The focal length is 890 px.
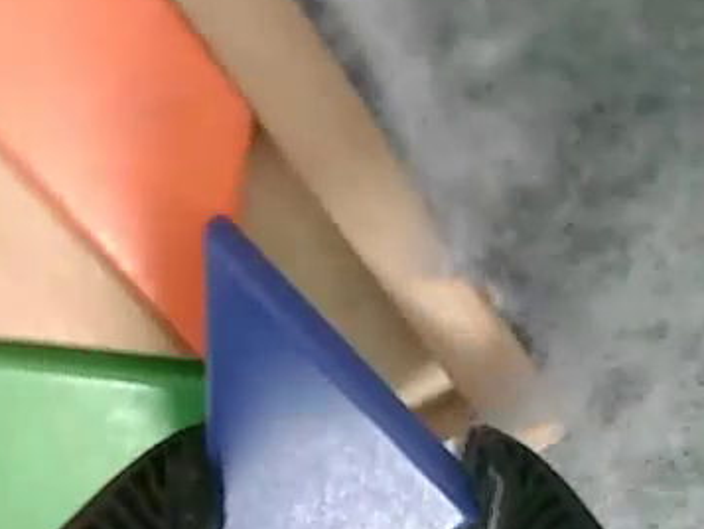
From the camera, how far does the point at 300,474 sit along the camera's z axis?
0.108m

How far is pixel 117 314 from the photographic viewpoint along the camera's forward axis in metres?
0.119

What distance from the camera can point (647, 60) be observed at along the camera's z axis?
0.370 feet

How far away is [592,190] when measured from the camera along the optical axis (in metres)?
0.121

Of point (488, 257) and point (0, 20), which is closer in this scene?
point (0, 20)

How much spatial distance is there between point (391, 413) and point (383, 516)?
1.4 centimetres

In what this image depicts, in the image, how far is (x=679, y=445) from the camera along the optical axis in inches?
5.60

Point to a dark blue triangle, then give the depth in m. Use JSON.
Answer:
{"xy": [298, 417], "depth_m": 0.105}

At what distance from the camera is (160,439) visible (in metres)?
0.125

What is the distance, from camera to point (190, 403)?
0.401ft

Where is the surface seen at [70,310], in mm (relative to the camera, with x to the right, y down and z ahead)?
(-37, 6, 119)

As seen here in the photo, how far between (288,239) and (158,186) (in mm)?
17

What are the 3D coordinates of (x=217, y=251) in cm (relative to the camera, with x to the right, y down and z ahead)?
(-1.6, -0.1, 10.4)

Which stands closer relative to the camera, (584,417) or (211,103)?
(211,103)

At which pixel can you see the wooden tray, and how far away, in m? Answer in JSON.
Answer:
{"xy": [320, 160], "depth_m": 0.110}

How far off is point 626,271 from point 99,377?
0.246ft

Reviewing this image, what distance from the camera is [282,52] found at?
104 millimetres
